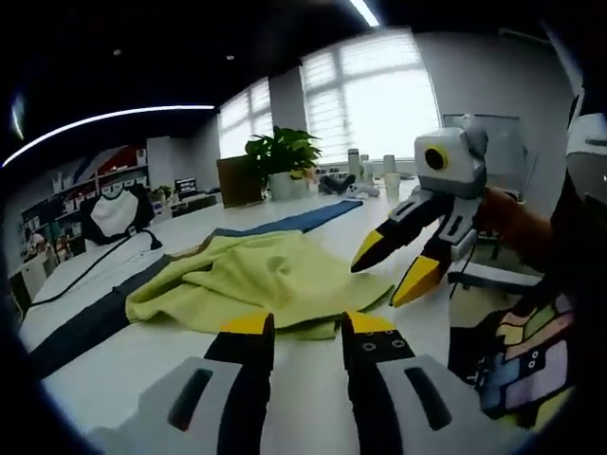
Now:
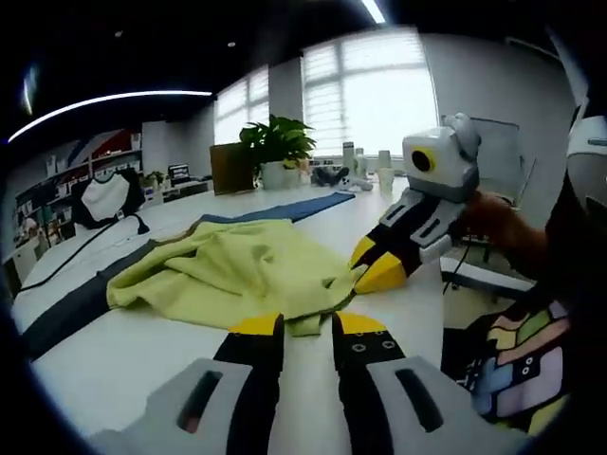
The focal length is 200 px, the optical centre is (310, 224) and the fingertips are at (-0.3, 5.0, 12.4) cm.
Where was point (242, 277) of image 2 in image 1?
[260, 288]
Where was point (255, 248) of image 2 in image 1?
[270, 260]
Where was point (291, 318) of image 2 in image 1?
[301, 321]
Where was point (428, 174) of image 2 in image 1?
[441, 172]
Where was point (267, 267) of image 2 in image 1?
[284, 278]
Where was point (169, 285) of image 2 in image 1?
[189, 299]
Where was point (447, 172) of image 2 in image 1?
[459, 168]
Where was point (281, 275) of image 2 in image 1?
[297, 284]
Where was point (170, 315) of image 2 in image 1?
[196, 327]
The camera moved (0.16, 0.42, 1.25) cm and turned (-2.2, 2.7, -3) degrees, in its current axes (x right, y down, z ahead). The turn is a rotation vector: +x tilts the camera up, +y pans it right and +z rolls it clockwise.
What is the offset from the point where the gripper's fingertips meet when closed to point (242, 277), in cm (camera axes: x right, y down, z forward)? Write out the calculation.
In image 1: (260, 288)
Lens distortion: small
With the camera's turn undone = (260, 288) rotated by (2.2, -2.7, 3) degrees = (247, 277)
Shift in x = 247 − 242 = 5 px, too small to triangulate
Depth ≈ 17.4 cm
Right of the camera ≈ -6.4 cm
Down from the camera ≈ 4.9 cm
Offset = (right, down, depth) − fingertips = (-6.4, 4.9, 17.4) − (-0.3, 5.0, 12.4) = (-6.1, -0.1, 5.0) cm
Would closing now pinch that exact spot? no
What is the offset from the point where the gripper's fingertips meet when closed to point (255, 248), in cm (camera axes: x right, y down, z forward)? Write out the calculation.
In image 1: (270, 260)
Lens distortion: small
With the camera's turn undone = (270, 260) rotated by (2.2, -2.7, 3) degrees = (259, 250)
Shift in x = 259 − 255 = 4 px, too small to triangulate
Depth ≈ 19.1 cm
Right of the camera ≈ -5.4 cm
Down from the camera ≈ 2.4 cm
Offset = (right, down, depth) − fingertips = (-5.4, 2.4, 19.1) − (-0.3, 5.0, 12.4) = (-5.1, -2.6, 6.7) cm
Would closing now pinch that exact spot? no
